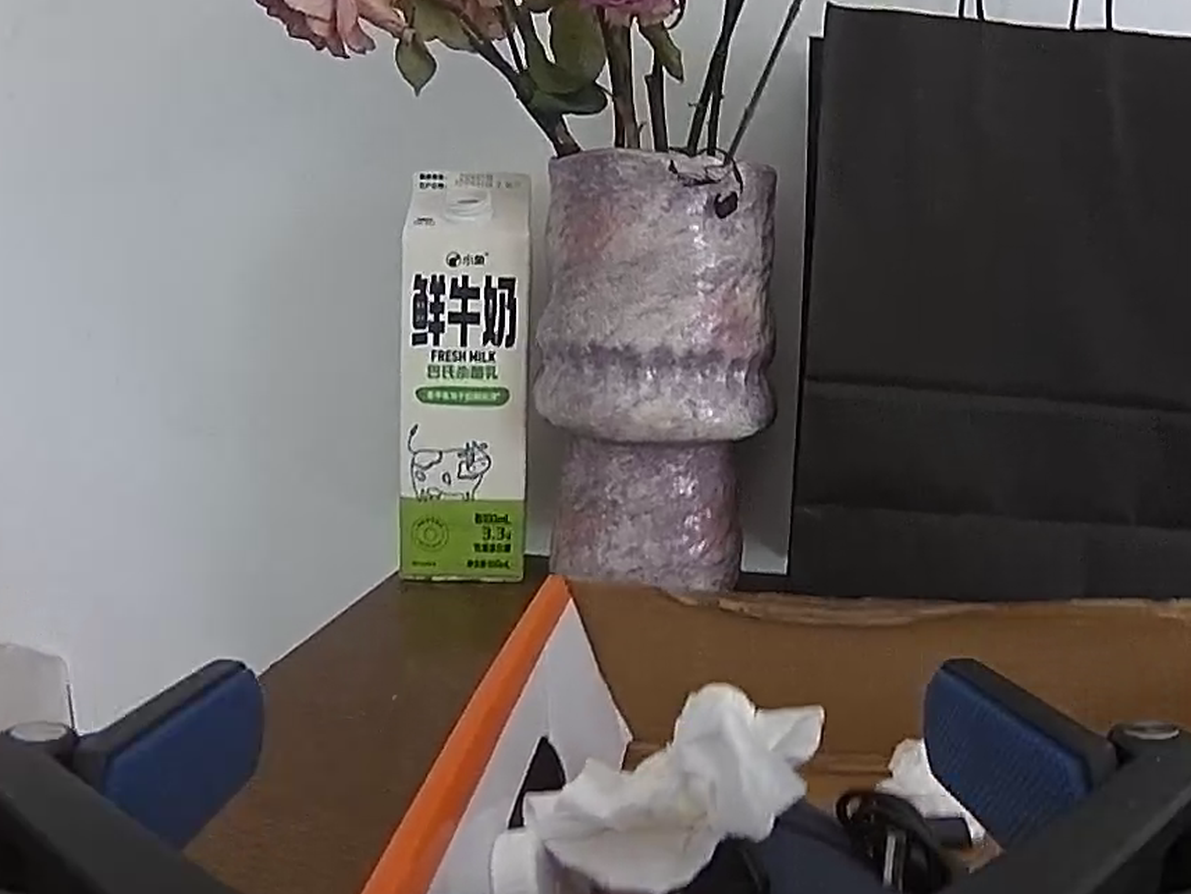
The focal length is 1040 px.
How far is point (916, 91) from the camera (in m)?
0.513
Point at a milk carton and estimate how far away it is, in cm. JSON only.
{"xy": [462, 373], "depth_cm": 58.0}
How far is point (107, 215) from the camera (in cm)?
72.9
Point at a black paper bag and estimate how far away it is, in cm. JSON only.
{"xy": [1030, 304], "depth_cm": 50.6}
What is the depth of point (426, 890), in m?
0.184
